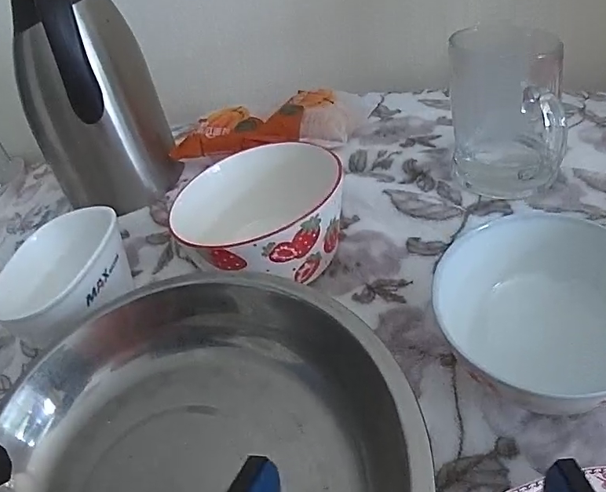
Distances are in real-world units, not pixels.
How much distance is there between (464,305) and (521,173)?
0.148m

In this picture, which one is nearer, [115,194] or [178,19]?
[115,194]

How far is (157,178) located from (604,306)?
39.8 cm

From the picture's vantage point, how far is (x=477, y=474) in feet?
0.617

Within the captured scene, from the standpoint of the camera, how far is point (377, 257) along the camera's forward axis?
31.6cm

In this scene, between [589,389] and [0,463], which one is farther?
[589,389]

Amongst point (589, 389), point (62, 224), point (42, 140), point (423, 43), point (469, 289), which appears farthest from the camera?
point (423, 43)

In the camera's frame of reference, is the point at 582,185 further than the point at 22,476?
Yes

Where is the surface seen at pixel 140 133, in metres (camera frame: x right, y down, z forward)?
(-0.156, -0.110, 0.435)

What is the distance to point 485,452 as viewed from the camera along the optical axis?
0.195 m

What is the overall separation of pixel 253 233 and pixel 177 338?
131 mm

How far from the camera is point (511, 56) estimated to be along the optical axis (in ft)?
0.888

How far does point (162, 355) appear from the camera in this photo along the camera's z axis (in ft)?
0.827

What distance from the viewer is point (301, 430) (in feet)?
0.656

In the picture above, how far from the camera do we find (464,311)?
223 mm

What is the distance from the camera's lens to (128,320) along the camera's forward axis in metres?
0.252

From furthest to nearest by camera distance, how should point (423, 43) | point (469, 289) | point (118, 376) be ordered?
point (423, 43) → point (118, 376) → point (469, 289)

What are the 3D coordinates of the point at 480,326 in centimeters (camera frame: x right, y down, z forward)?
(8.8, 3.9, 22.5)

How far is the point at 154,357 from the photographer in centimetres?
25.3

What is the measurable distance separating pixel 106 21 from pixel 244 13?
0.208 meters

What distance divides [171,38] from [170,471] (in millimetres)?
537

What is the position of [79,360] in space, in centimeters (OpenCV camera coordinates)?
(-12.9, 5.7, 24.7)

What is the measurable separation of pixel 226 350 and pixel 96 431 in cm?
8.6
